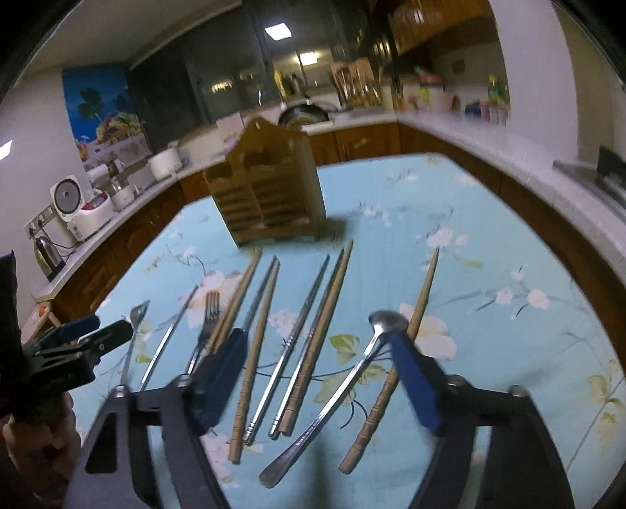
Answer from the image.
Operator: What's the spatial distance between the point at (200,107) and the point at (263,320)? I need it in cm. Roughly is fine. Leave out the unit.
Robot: 224
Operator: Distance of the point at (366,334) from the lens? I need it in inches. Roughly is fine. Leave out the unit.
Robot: 8
